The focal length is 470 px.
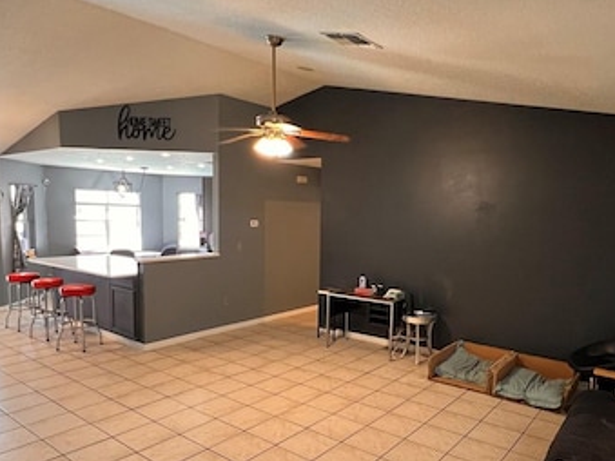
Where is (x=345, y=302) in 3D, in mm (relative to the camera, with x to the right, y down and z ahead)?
(535, 969, 6209)

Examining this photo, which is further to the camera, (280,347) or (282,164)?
(282,164)

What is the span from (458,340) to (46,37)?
16.3 ft

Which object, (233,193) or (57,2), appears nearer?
(57,2)

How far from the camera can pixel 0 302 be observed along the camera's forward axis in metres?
7.99

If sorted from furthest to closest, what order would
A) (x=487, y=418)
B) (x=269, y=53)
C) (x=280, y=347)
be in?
(x=280, y=347) → (x=269, y=53) → (x=487, y=418)

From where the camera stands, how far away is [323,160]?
6.31 meters

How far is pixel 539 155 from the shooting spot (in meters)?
4.63

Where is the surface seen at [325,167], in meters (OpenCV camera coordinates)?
(0.27, -0.80, 6.29)

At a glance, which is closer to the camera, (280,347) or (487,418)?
(487,418)

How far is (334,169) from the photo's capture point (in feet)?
20.4

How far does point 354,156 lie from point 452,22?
3.62 m

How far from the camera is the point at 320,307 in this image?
20.9 ft

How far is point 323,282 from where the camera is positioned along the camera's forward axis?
6444 millimetres

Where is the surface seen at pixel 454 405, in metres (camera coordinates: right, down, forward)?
(1.32, 1.56, 4.00)

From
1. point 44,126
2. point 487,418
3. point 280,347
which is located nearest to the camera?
point 487,418

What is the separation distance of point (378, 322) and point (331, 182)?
6.31 feet

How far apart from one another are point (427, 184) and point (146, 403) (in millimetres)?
3687

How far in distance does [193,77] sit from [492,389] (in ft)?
15.0

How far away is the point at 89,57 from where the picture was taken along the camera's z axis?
489cm

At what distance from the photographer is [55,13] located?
4.00m

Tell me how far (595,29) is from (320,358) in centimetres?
423

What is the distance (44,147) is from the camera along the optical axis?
275 inches
